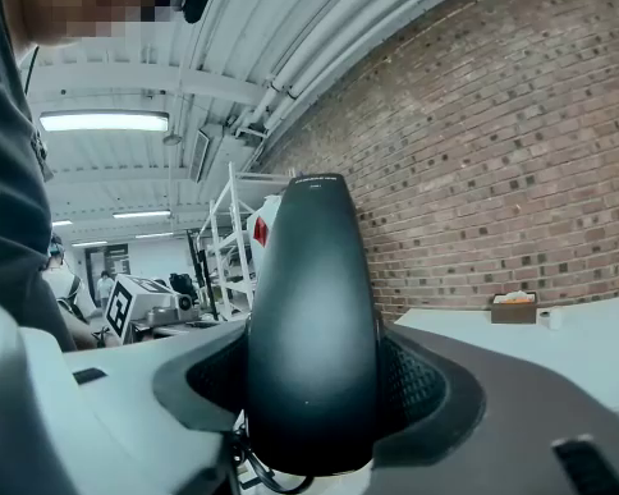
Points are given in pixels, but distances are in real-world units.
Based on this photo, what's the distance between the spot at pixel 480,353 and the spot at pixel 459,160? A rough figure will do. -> 110 centimeters.
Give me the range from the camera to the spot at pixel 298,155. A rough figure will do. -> 180 centimeters.
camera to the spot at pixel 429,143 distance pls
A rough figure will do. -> 87 centimeters.
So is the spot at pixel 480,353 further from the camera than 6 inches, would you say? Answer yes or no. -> No.
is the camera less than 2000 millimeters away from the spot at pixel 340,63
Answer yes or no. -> Yes.
